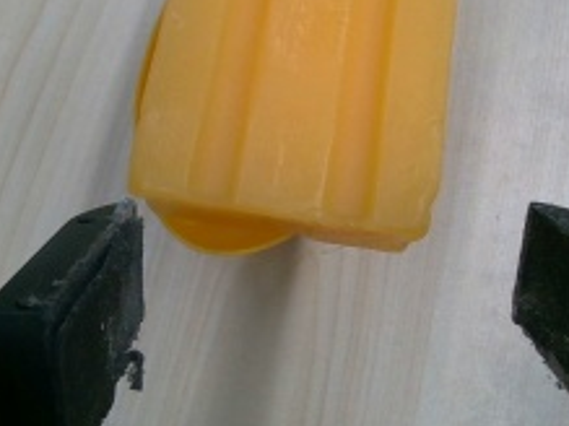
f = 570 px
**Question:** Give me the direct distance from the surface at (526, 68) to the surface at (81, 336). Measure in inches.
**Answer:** Approx. 8.2 in

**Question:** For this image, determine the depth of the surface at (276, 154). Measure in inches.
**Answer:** Approx. 5.0 in

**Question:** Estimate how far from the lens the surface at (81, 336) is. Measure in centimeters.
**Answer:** Approx. 7.4 cm

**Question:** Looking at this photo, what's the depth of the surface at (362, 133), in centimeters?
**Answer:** Approx. 12.7 cm

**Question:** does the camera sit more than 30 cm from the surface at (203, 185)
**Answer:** No

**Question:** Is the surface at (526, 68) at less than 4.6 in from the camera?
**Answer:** No

